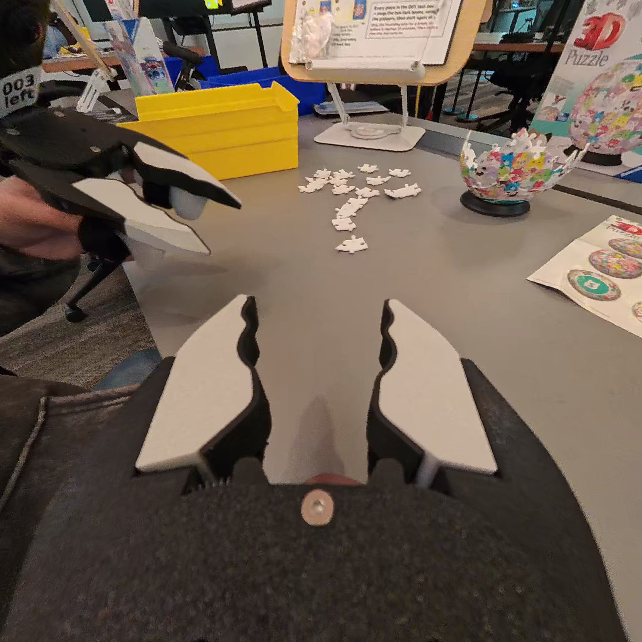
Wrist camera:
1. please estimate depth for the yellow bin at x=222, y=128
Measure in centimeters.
Somewhere near 43.4 cm.
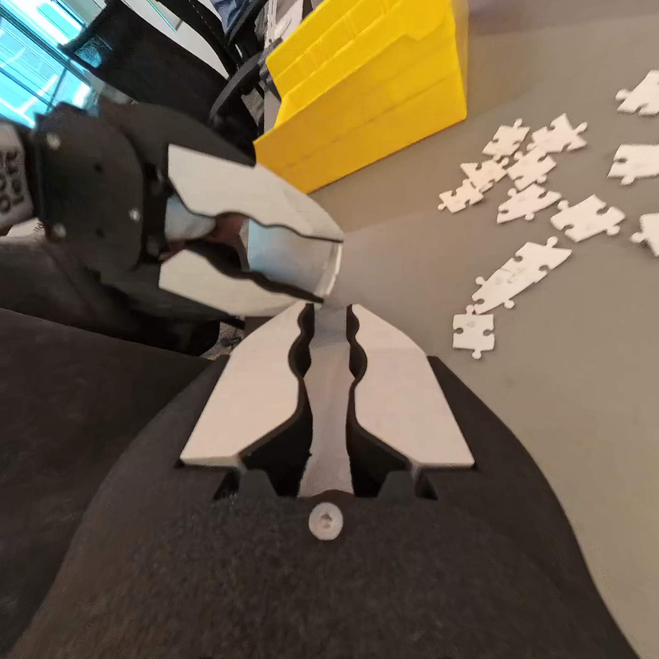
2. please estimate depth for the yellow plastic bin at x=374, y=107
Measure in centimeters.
Somewhere near 27.8 cm.
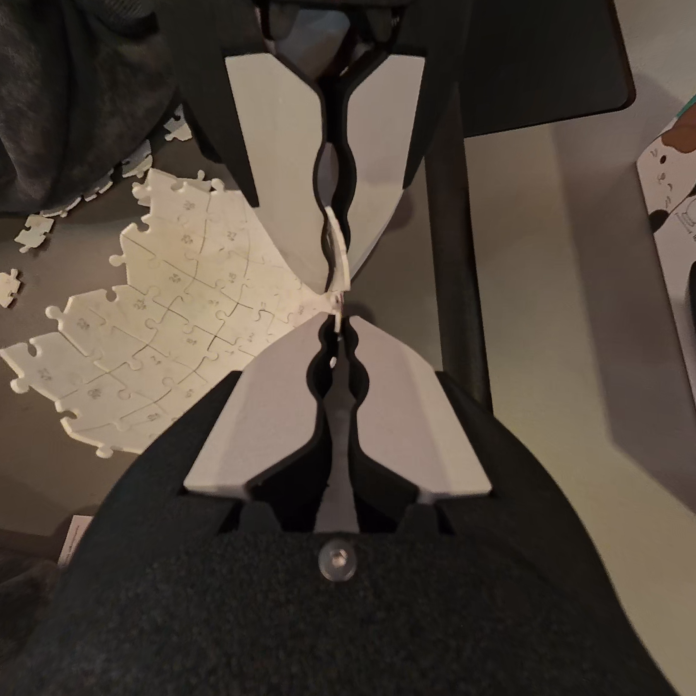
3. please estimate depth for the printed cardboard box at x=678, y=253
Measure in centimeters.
Somewhere near 15.1 cm.
